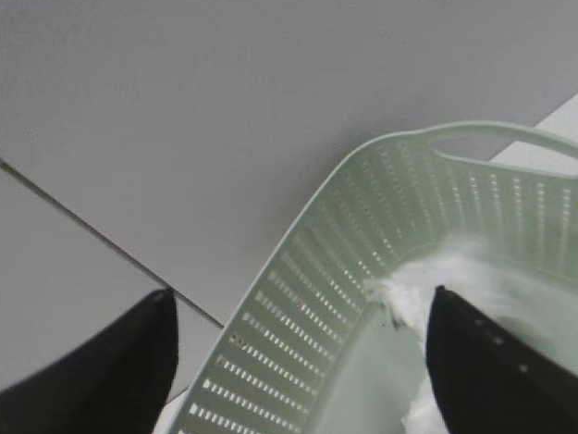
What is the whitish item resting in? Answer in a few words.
A pale green plastic basket
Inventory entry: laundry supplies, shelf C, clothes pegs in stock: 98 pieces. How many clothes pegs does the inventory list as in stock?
The inventory lists 98 pieces in stock.
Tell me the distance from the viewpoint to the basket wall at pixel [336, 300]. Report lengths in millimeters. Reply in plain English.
Around 275 mm.
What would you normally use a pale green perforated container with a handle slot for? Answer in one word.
Storage
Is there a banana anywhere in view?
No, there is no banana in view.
